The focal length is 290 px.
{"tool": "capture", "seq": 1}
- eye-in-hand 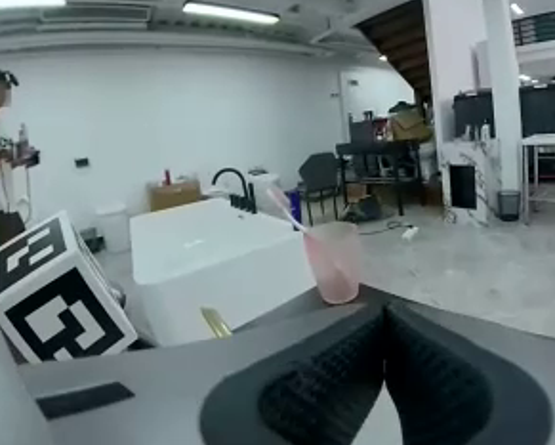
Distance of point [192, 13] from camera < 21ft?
Yes.

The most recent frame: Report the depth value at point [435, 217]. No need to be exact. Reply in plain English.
Roughly 10ft from the viewpoint.

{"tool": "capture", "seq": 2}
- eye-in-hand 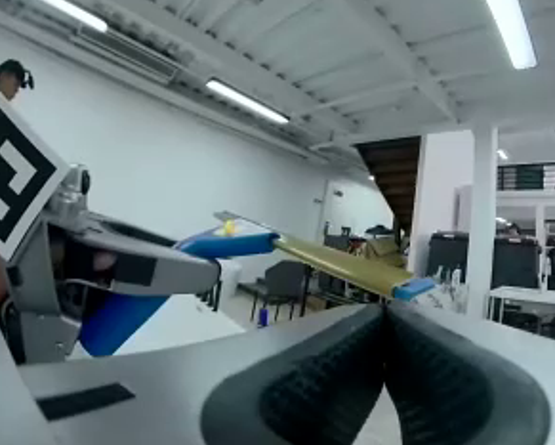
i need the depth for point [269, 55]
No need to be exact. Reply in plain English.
Roughly 10ft.

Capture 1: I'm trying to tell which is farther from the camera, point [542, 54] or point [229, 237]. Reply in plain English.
It's point [542, 54].

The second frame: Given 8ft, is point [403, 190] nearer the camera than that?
No.

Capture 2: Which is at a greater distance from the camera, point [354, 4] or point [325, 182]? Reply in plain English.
Point [325, 182] lies farther out.

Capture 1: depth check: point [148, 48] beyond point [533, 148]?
Yes.

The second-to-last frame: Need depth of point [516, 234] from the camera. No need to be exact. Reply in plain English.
Somewhere near 7ft.

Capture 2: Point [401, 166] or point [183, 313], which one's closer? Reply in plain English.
That would be point [183, 313].

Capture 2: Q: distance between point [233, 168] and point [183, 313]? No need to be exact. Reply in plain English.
Around 12ft, point to point.

